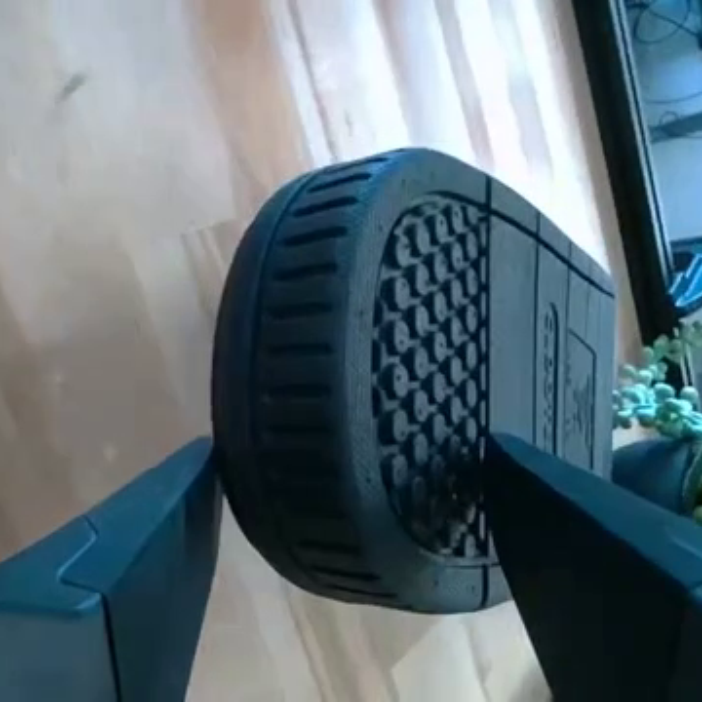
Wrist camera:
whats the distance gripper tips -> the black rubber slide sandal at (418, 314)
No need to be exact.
1 in.
